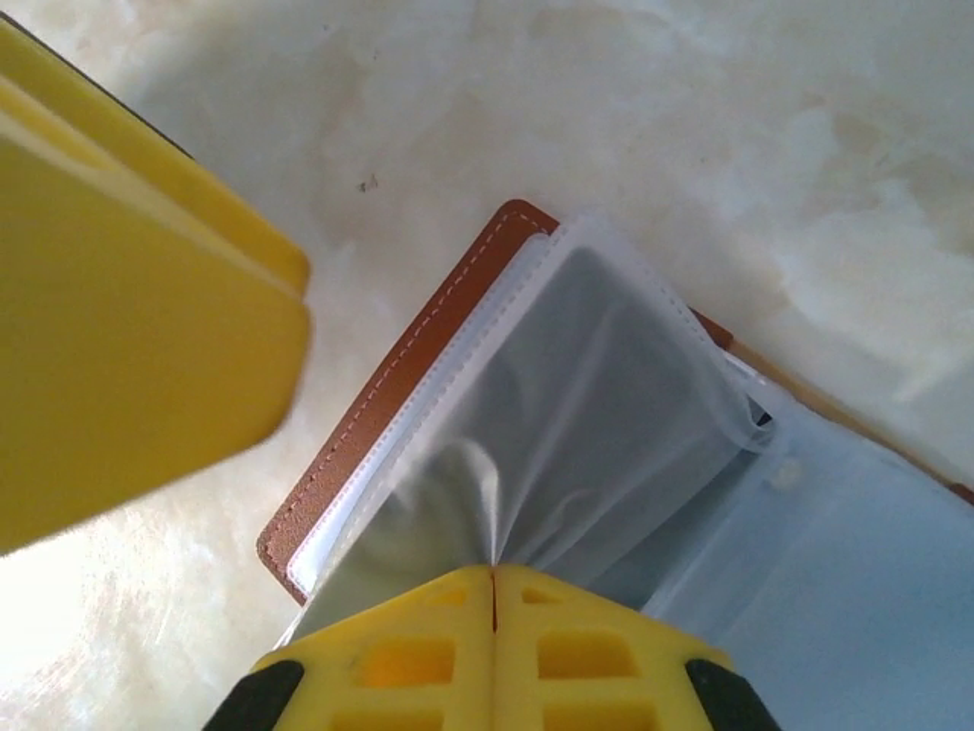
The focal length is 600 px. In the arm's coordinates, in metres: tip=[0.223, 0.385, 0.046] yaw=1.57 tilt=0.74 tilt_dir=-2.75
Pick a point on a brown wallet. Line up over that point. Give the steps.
Brown wallet: at (519, 220)
Spot straight below the gripper: (543, 575)
Error right in the image ≈ -0.004 m
Error up in the image ≈ 0.079 m
Image right, in the arm's axes = (cos(yaw), sin(yaw)) = (cos(1.57), sin(1.57)) = (0.001, 1.000)
Image up, in the arm's axes = (-sin(yaw), cos(yaw)) = (-1.000, 0.001)
Move = error right × image right + error up × image up = -0.004 × (0.001, 1.000) + 0.079 × (-1.000, 0.001) = (-0.079, -0.004) m
Goal = tip + move = (0.223, 0.385) + (-0.079, -0.004) = (0.144, 0.381) m
Distance to move = √((-0.079)² + (-0.004)²) = 0.079 m
Lined up to begin with (within 0.02 m)? 0.079 ≥ 0.02, so no
